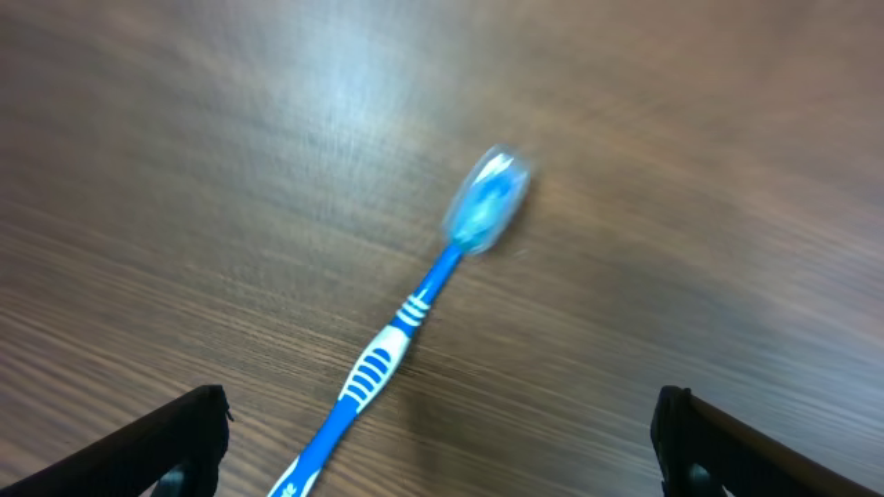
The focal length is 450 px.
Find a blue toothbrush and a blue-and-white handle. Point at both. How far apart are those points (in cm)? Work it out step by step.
Blue toothbrush: pixel (486, 202), depth ≈ 14.5 cm
Blue-and-white handle: pixel (381, 356), depth ≈ 16.5 cm
Gap in the image plane ≈ 6.6 cm
Depth gap = 16.5 − 14.5 = 2.0 cm
Total distance = √(gap in the image plane² + depth gap²) = √(6.6² + 2.0²) = 6.9 cm
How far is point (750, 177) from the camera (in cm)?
15.7
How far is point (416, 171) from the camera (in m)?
0.17
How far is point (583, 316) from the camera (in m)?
0.17
